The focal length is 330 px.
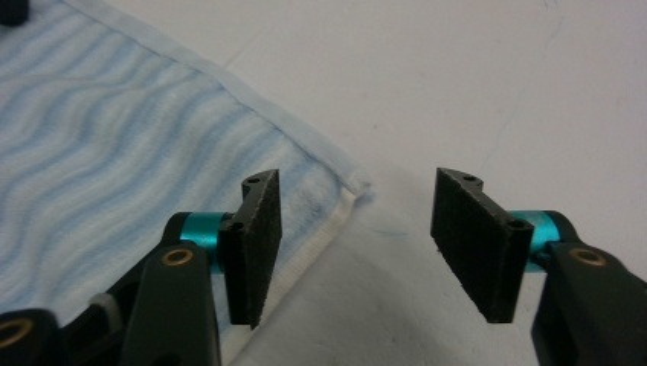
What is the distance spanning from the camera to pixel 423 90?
0.155 metres

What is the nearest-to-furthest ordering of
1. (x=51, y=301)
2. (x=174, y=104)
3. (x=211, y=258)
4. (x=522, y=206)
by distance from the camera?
(x=211, y=258) < (x=51, y=301) < (x=522, y=206) < (x=174, y=104)

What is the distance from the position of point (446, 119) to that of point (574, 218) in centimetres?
6.2

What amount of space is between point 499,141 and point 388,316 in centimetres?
8.7

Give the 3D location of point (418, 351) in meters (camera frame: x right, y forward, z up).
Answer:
(0.032, 0.109, -0.056)

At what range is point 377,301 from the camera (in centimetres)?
11.6

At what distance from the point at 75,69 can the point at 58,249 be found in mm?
103

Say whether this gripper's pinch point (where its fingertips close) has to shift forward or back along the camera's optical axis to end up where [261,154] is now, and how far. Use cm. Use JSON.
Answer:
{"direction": "forward", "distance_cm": 2.7}

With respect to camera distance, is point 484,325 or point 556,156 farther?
point 556,156

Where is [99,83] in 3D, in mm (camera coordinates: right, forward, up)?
(-116, 172, 52)

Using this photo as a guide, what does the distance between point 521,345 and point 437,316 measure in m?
0.027

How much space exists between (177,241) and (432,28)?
16.3cm

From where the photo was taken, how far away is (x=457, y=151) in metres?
0.140

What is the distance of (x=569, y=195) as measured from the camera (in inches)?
5.03

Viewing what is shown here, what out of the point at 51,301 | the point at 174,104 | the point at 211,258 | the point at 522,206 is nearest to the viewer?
the point at 211,258

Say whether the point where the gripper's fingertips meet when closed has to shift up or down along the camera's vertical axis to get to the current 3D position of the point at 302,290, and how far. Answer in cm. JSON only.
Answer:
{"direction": "down", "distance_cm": 3.2}

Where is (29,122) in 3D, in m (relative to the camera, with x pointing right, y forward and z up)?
(-0.145, 0.163, 0.030)

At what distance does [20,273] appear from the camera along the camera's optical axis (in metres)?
0.130

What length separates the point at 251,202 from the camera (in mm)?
81

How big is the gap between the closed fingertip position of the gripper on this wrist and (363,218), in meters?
0.020

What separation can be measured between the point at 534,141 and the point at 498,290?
9.4 cm

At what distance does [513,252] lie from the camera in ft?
0.225

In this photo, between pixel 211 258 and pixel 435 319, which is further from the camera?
pixel 435 319

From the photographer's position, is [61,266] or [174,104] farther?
[174,104]

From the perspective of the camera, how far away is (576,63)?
0.156 metres

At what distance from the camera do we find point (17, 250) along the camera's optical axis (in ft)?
0.440

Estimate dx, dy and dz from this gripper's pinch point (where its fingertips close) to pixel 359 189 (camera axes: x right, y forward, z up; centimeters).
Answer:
(0.6, 2.3, 0.4)
